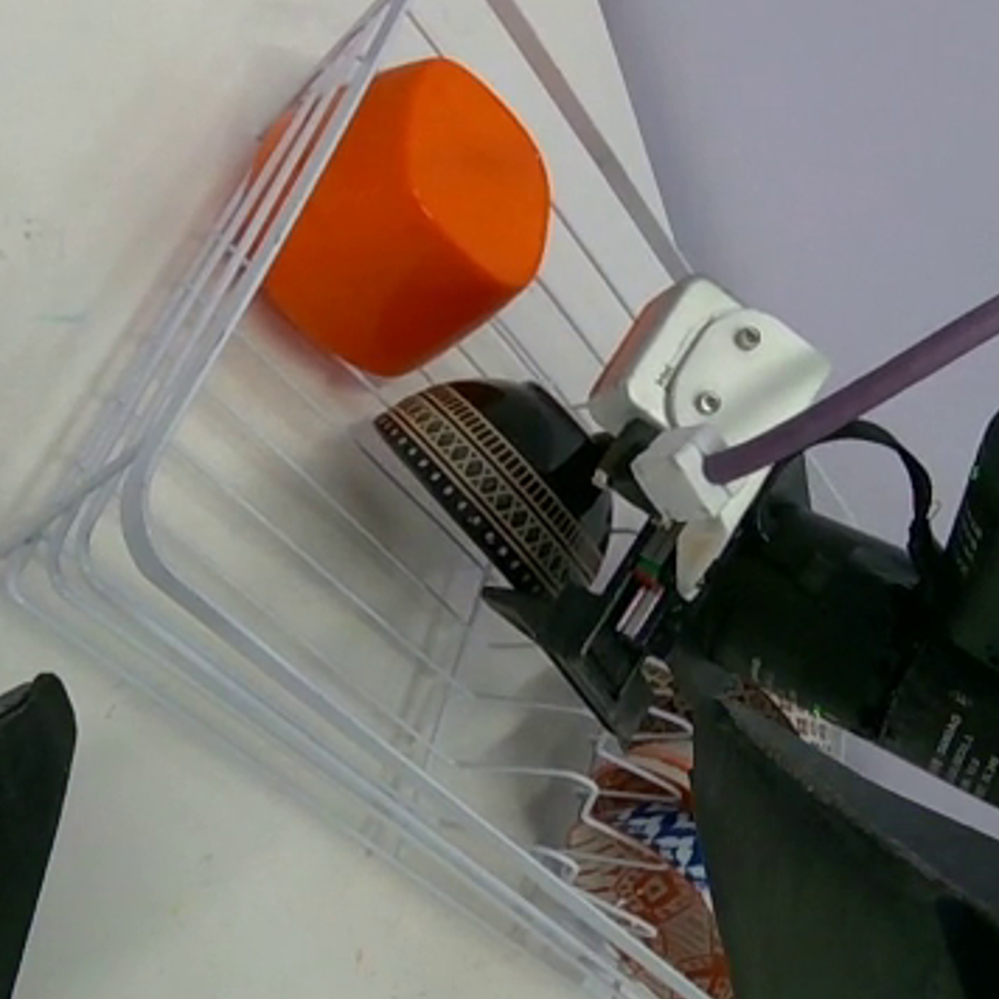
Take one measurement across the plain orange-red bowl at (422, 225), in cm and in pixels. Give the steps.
Actual size ~ 11.9 cm
Edge pixels: (353, 362), (497, 98)
Size in pixels = sqrt((497 - 353)**2 + (362 - 98)**2) = 301 px
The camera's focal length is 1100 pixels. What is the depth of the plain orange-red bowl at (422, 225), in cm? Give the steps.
Distance from the camera = focal length * actual size / size in pixels = 1100 * 11.9 / 301 = 43.5 cm
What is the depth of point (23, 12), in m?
0.400
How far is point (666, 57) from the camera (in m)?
0.781
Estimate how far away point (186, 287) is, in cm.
43.4
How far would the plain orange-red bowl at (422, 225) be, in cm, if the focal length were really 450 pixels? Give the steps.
Distance from the camera = focal length * actual size / size in pixels = 450 * 11.9 / 301 = 17.8 cm
